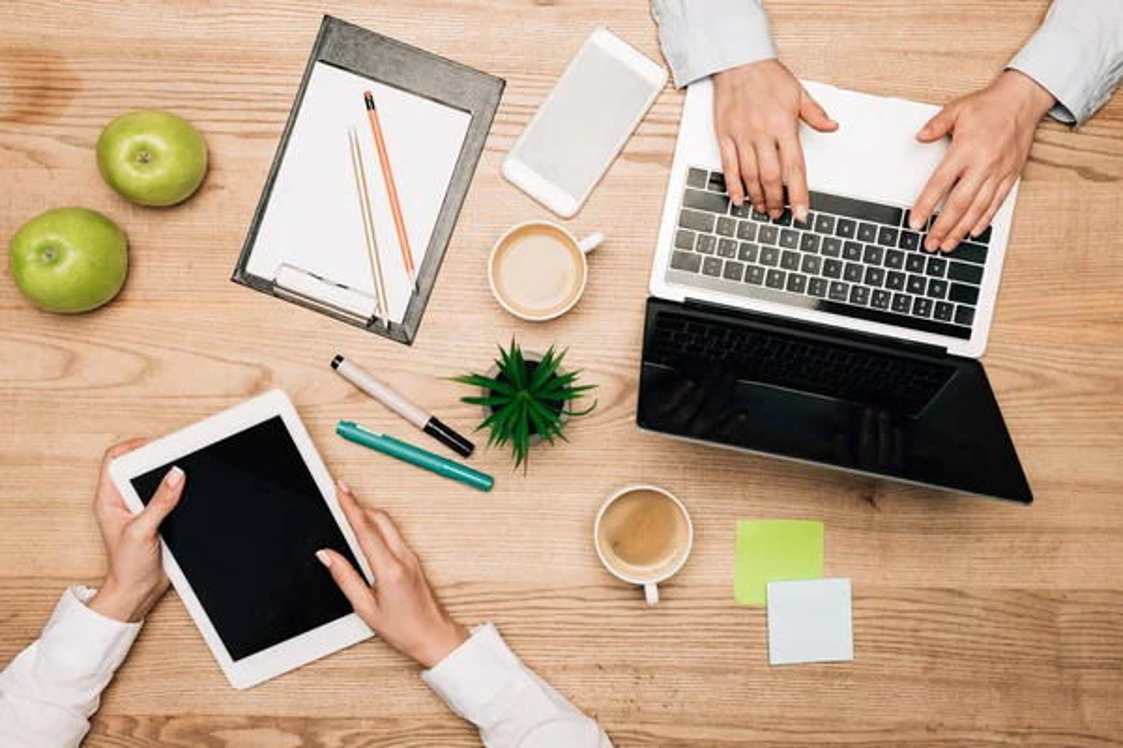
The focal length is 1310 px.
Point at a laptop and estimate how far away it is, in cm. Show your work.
Position in the image: (828, 313)
Edge pixels: (678, 141), (1026, 503)
Size in the image = √((1026 − 678)² + (503 − 141)²) = 502 px
Real size ≈ 44.1 cm
Distance from the camera = focal length × real size ÷ size in the image = 1310 × 44.1 ÷ 502 = 115.1 cm
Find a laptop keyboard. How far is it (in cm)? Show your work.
Position in the image: (828, 258)
Edge pixels: (678, 229), (977, 288)
Size in the image = √((977 − 678)² + (288 − 229)²) = 305 px
Real size ≈ 26.9 cm
Distance from the camera = focal length × real size ÷ size in the image = 1310 × 26.9 ÷ 305 = 115.5 cm
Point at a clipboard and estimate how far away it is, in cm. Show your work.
Position in the image: (326, 180)
Edge pixels: (319, 311), (416, 49)
Size in the image = √((416 − 319)² + (311 − 49)²) = 279 px
Real size ≈ 25.2 cm
Distance from the camera = focal length × real size ÷ size in the image = 1310 × 25.2 ÷ 279 = 118.3 cm
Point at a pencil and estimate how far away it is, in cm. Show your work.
Position in the image: (392, 187)
Edge pixels: (367, 92), (416, 288)
Size in the image = √((416 − 367)² + (288 − 92)²) = 202 px
Real size ≈ 18.1 cm
Distance from the camera = focal length × real size ÷ size in the image = 1310 × 18.1 ÷ 202 = 117.4 cm
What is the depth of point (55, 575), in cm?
117.2
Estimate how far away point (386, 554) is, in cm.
113.8
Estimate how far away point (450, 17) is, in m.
1.18
